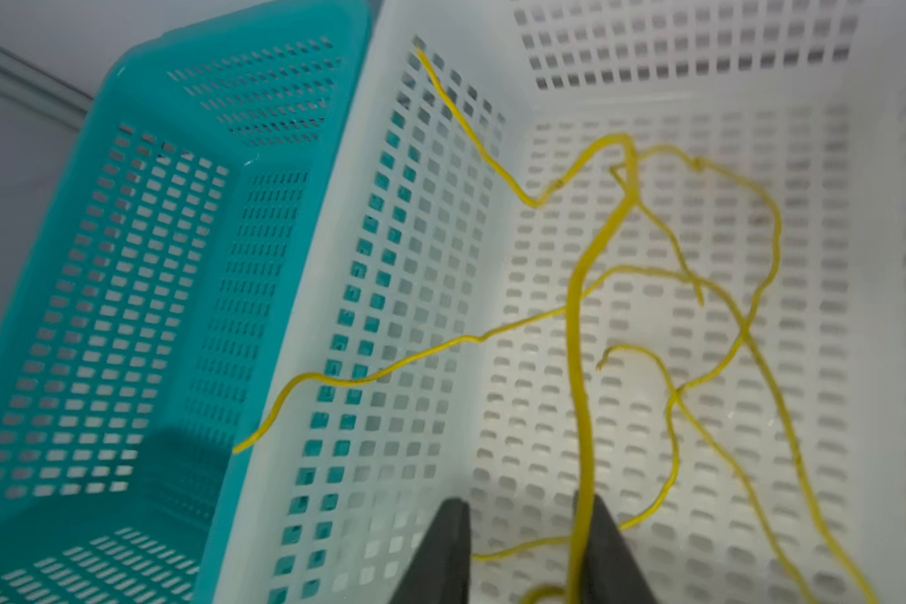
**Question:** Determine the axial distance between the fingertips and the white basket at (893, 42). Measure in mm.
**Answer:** 155 mm

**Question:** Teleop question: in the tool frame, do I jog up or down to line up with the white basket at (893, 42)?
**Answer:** up

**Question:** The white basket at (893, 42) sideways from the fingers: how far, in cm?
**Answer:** 17.1 cm to the right

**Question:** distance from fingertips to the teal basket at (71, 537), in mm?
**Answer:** 382 mm

